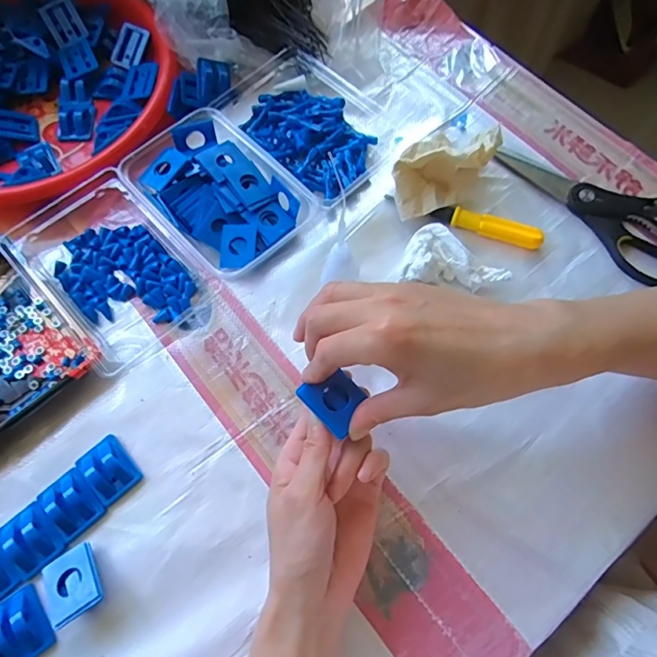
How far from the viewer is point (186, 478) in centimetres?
36.3

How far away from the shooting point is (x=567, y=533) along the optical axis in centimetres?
34.2

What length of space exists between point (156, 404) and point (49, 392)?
0.090 m

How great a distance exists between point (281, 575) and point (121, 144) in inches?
15.73

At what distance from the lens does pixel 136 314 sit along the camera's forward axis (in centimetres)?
41.7

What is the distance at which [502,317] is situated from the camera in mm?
257

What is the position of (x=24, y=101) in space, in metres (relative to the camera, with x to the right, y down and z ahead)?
(-0.325, -0.243, 0.504)

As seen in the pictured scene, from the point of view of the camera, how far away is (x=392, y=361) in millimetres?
250

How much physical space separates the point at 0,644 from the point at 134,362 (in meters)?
0.208

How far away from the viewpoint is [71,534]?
34.4 cm

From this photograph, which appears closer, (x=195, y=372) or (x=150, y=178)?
(x=195, y=372)

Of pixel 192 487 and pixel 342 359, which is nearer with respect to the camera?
pixel 342 359

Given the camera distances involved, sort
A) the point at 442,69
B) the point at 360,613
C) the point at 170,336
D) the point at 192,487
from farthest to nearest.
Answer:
the point at 442,69
the point at 170,336
the point at 192,487
the point at 360,613

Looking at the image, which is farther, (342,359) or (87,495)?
(87,495)

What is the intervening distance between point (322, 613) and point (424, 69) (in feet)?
1.727

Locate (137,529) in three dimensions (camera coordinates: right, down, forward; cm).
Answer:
(-14.1, 14.9, 34.9)

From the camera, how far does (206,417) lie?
1.245 feet

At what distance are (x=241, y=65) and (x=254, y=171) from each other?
149 mm

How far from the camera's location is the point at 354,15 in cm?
50.7

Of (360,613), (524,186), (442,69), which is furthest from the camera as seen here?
(442,69)

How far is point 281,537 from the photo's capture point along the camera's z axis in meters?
0.288

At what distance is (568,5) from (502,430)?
143.4 cm

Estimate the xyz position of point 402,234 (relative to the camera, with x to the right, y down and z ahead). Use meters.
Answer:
(0.070, -0.088, 0.445)
